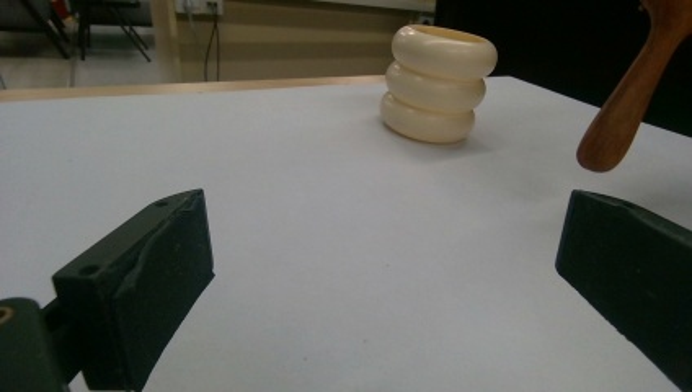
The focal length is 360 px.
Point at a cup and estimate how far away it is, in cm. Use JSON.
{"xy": [439, 84], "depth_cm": 33.4}
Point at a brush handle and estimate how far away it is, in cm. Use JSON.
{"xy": [634, 90], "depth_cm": 23.8}
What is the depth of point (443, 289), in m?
0.198
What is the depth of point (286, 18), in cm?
151.5
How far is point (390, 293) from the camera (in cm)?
19.1
